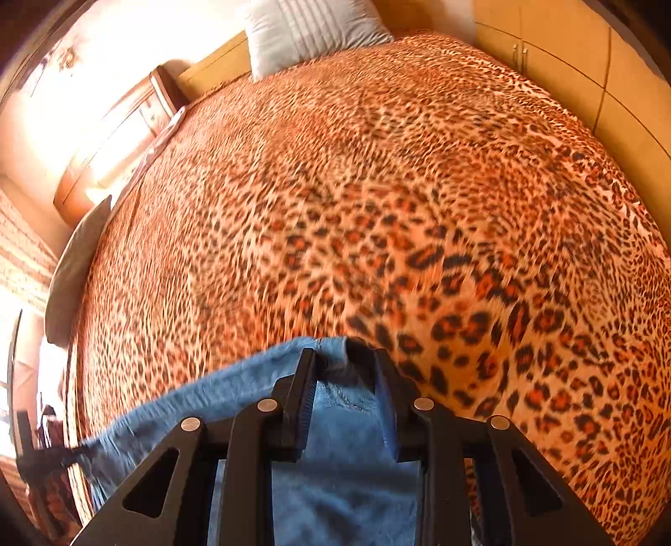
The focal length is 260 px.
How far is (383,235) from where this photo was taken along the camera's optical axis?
0.717 feet

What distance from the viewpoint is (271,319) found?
0.710 ft

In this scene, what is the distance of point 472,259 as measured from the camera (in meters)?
0.185

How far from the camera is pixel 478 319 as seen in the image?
0.166 m

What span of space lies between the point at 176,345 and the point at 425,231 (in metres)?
0.277

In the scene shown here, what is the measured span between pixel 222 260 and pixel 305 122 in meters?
0.264

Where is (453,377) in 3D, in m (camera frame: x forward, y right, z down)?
(0.155, 0.075, 0.061)

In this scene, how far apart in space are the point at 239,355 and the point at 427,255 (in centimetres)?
18.0

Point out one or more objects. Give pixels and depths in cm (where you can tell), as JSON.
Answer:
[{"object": "striped pillow", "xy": [310, 30]}, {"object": "pant leg", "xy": [235, 389]}, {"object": "wooden headboard", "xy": [126, 133]}, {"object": "bedspread", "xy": [376, 189], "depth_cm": 24.4}]

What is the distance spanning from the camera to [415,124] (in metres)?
0.279

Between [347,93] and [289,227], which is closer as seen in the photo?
[289,227]

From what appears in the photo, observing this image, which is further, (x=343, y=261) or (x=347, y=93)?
(x=347, y=93)

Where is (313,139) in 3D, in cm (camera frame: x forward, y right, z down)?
(32.0, -3.9, -20.6)

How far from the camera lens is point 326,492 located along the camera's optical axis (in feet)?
0.373

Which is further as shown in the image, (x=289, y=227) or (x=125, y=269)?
(x=125, y=269)

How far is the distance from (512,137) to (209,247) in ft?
1.312

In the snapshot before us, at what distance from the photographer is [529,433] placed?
4.71 inches

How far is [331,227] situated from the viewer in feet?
0.785
